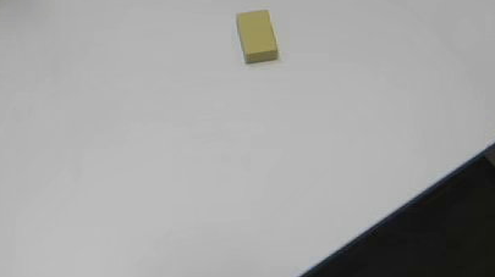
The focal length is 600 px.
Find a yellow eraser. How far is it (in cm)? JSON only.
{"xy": [254, 25], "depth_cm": 38.0}
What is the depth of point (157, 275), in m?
0.325
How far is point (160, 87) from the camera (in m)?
0.373
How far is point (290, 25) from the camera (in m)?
0.395
